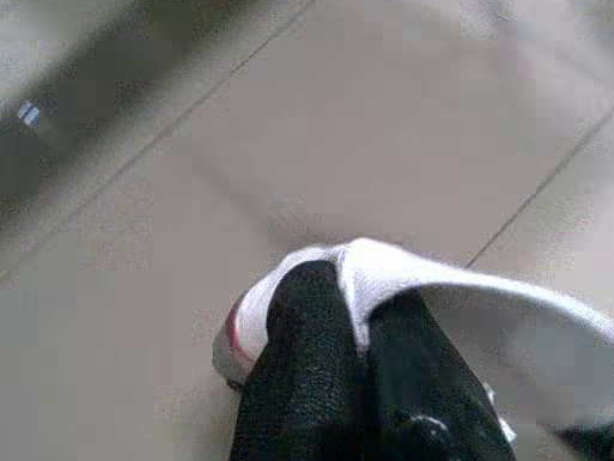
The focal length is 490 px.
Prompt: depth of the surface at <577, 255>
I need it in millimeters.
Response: 676mm

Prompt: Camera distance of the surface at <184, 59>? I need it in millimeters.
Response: 915mm

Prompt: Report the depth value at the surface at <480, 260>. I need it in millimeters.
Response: 695mm

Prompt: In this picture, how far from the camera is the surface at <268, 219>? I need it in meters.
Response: 0.773m

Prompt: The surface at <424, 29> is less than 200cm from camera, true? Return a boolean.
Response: true

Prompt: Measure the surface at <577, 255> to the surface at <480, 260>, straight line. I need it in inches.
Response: 5.2in

